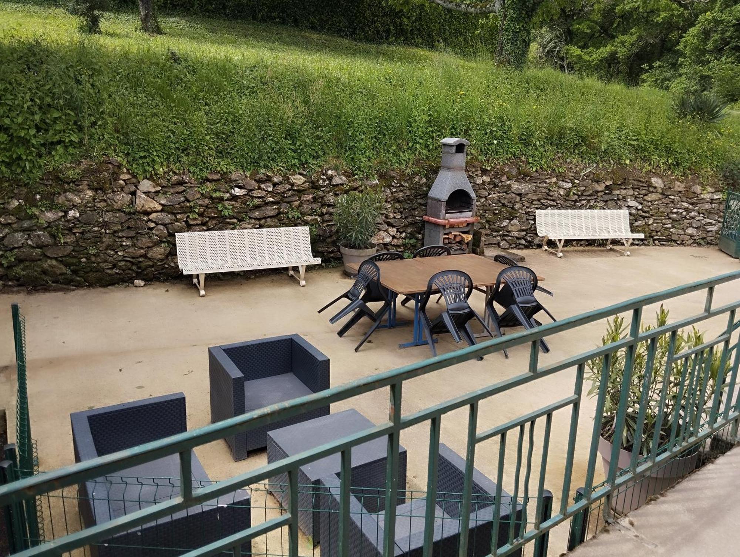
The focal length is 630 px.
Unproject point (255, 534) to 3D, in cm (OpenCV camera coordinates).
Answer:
(-32, 71, 174)

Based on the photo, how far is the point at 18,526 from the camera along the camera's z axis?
2709 millimetres

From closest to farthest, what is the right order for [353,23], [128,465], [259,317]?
[128,465] → [259,317] → [353,23]

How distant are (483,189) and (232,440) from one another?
7.61 m

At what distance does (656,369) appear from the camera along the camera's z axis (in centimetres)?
367

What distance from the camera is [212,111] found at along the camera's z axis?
938 centimetres

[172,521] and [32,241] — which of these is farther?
[32,241]

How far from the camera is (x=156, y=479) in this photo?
3.62 m

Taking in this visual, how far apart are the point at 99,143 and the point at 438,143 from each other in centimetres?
530

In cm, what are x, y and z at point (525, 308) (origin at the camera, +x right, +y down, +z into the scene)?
(167, 32, 676)

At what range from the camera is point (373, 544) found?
112 inches

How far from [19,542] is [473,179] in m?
9.32

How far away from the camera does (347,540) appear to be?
6.47 feet

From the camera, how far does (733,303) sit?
317 cm

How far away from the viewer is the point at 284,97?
10.1 m

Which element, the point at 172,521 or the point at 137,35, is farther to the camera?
the point at 137,35

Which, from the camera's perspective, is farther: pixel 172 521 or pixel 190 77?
pixel 190 77

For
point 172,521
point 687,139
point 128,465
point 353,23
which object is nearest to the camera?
point 128,465

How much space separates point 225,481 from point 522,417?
1148mm

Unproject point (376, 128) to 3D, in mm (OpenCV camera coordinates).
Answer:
(112, -2455, 10328)

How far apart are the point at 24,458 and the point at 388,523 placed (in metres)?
2.15

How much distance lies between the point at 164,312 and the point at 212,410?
9.99ft

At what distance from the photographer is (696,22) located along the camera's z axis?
858 inches
